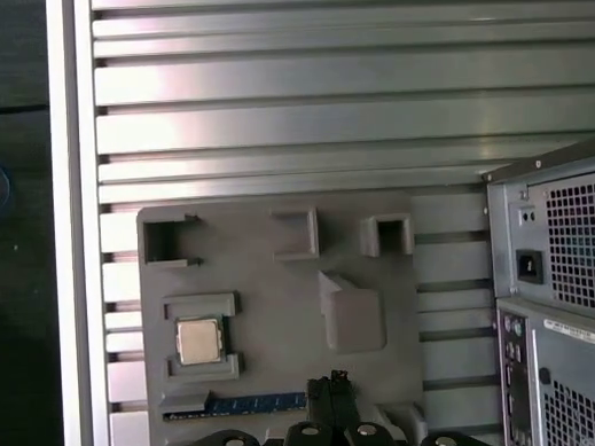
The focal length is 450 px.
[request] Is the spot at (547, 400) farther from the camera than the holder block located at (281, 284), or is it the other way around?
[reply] holder block located at (281, 284)
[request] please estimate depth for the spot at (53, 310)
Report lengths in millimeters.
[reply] 1203
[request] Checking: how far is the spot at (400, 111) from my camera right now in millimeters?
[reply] 375
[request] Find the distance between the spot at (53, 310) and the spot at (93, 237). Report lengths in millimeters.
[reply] 991
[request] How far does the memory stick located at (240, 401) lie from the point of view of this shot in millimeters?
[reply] 350
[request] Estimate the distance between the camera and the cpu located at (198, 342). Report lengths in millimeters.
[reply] 345
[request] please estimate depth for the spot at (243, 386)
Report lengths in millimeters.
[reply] 358
